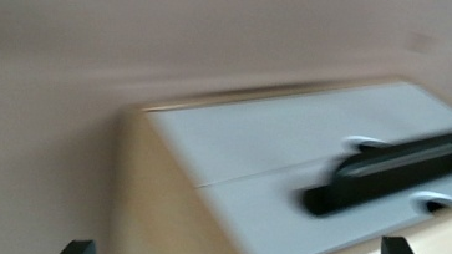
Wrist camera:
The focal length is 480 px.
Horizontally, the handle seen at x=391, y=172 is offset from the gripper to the right.
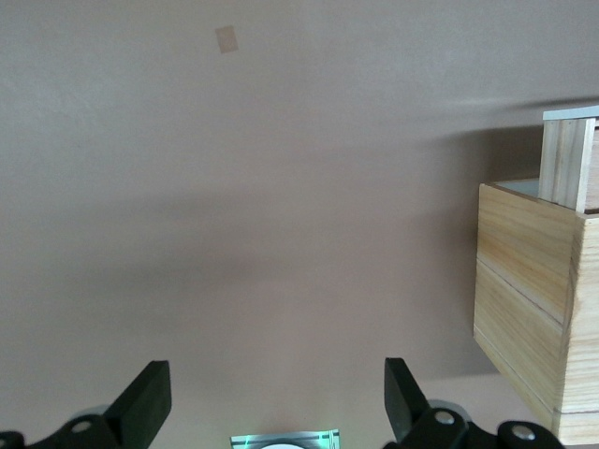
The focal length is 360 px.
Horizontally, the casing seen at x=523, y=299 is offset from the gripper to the right.
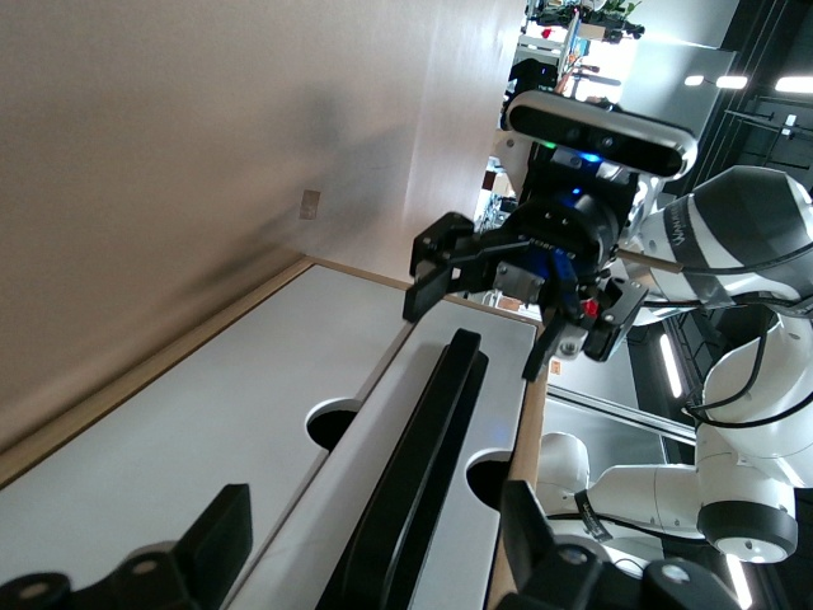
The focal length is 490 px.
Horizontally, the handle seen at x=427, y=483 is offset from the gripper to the right.
